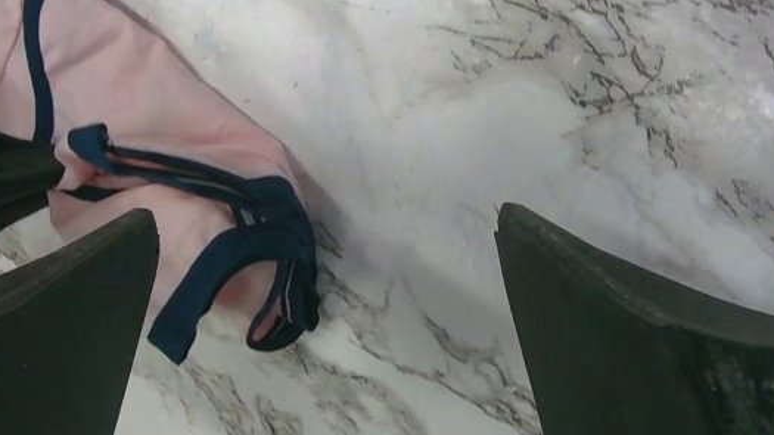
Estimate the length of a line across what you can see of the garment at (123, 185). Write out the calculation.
Physical size ≈ 8.6 cm
Edge pixels: (64, 236), (225, 100)
Size in the image = √((225 - 64)² + (236 - 100)²) = 211 px
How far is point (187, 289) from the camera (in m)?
0.20
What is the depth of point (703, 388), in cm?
6.2
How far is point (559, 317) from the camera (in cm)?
10.5
